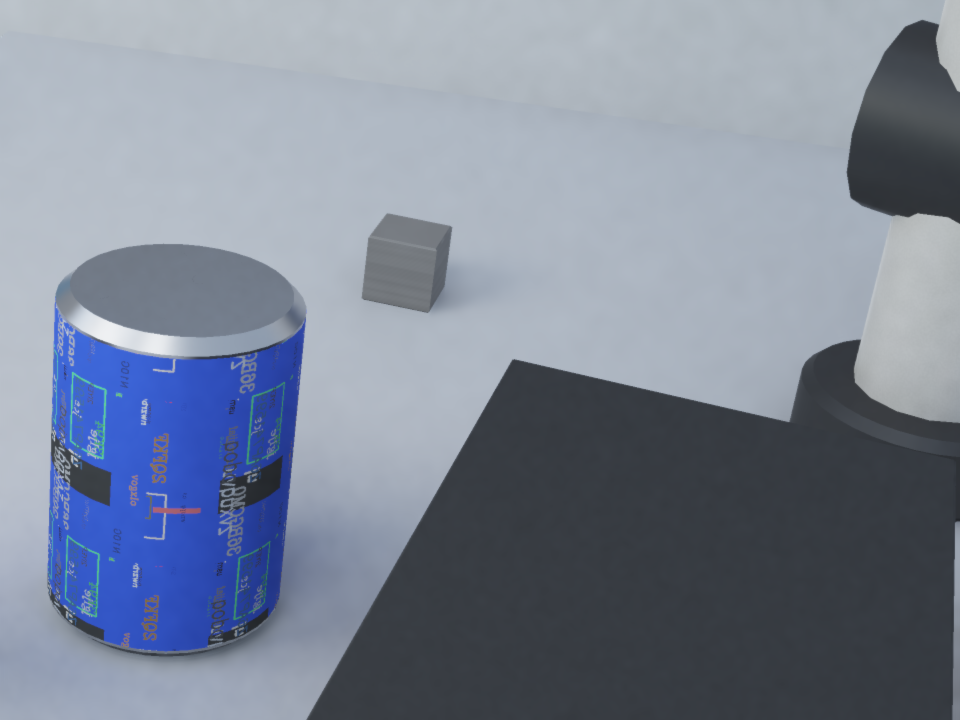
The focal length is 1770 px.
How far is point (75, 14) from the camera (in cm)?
108.0
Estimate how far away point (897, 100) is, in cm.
64.5
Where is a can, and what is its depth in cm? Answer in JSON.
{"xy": [171, 446], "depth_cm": 50.8}
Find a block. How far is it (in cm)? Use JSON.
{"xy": [406, 262], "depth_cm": 78.8}
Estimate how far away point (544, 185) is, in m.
0.965
